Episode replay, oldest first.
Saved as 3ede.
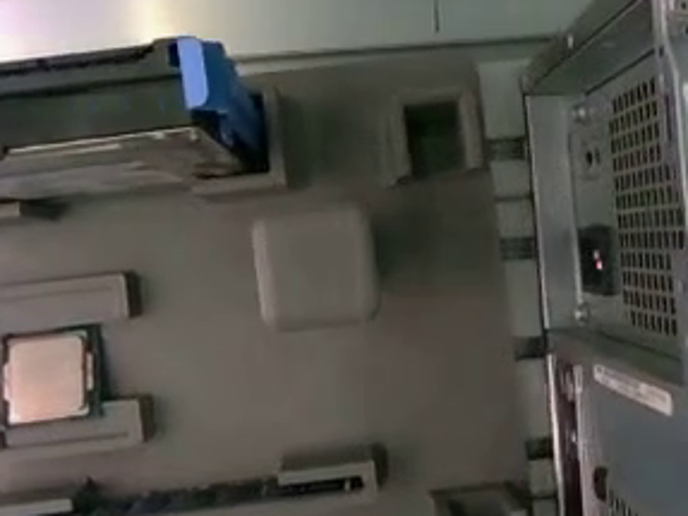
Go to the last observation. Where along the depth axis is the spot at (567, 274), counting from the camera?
36.8cm
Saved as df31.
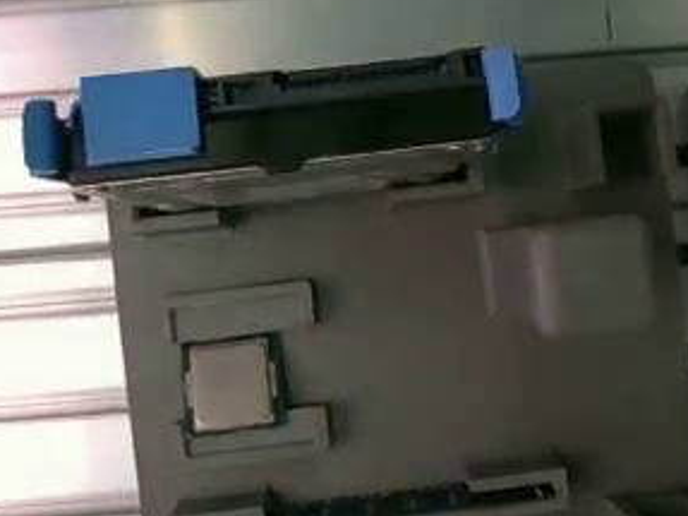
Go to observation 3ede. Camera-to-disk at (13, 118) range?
22.2cm
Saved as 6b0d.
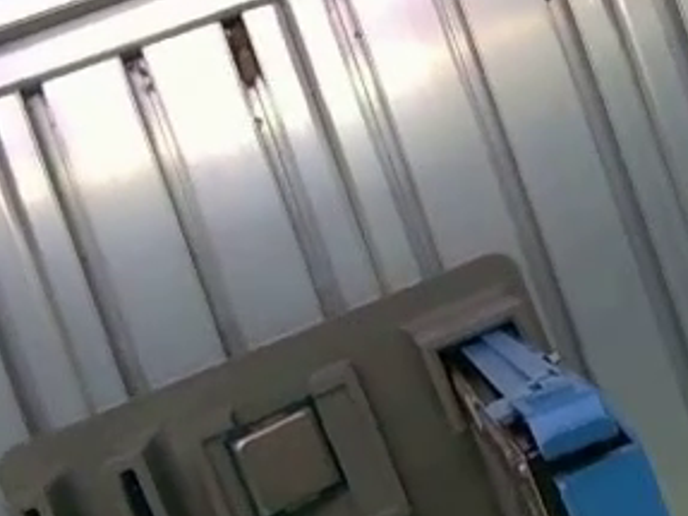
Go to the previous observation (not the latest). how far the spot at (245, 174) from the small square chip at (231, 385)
14.9cm
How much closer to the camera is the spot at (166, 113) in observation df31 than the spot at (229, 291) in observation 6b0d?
14.7cm
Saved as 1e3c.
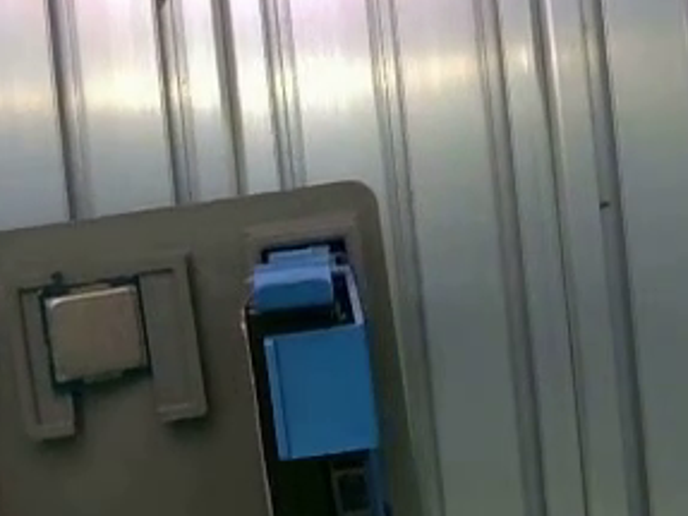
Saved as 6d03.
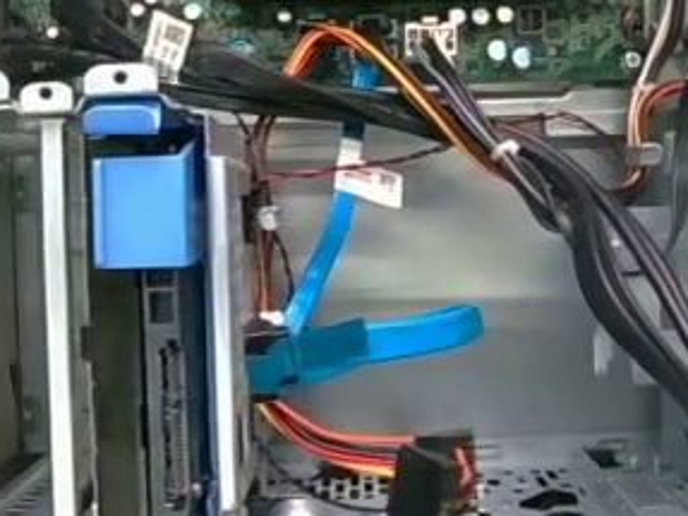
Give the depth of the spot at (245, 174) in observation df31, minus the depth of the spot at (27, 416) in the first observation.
-13.1cm
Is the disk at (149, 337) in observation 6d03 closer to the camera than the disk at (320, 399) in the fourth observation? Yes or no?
No
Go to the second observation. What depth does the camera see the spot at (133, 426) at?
37.0cm
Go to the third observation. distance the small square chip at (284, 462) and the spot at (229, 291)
6.6cm
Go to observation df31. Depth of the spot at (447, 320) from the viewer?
37.0cm
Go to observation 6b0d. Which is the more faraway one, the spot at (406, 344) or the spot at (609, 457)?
The spot at (406, 344)
